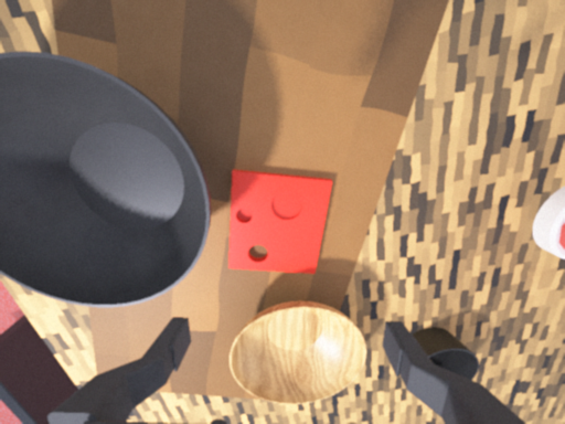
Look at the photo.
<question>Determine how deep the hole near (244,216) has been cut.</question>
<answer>0.3 inches</answer>
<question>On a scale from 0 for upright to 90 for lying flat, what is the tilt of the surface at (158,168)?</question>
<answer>90 degrees</answer>
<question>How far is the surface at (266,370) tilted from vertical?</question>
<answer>49 degrees</answer>
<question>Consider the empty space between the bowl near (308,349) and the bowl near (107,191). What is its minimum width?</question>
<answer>3.6 inches</answer>
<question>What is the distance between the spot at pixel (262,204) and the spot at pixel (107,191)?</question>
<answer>5.7 inches</answer>
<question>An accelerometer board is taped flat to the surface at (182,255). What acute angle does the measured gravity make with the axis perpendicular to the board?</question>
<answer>66 degrees</answer>
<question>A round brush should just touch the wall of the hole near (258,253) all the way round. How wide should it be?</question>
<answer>0.8 inches</answer>
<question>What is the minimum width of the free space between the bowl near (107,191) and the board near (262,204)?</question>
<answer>1.2 inches</answer>
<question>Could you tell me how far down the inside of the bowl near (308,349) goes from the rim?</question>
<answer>1.6 inches</answer>
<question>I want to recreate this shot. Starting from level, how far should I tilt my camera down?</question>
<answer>68 degrees</answer>
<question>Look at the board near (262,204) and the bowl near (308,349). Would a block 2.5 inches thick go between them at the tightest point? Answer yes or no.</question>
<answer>no</answer>
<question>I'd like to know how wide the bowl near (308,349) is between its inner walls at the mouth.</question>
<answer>5.8 inches</answer>
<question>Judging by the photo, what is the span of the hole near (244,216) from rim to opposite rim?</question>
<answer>0.6 inches</answer>
